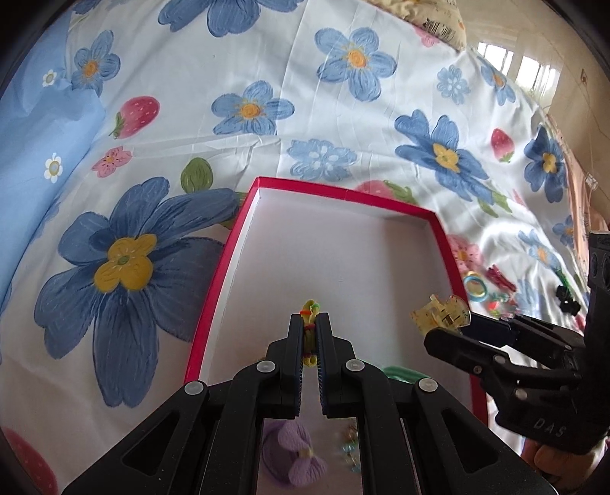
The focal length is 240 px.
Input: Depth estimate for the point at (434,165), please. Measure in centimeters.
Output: ~40.8 cm.
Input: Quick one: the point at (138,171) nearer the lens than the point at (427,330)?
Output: No.
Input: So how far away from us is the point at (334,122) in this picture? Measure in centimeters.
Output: ~38.5 cm.
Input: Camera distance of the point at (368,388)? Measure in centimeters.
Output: ~6.7 cm.
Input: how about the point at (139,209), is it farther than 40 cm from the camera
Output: No.
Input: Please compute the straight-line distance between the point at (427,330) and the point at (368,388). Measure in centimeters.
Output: ~8.3 cm.
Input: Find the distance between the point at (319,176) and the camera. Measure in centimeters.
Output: ~32.8 cm.
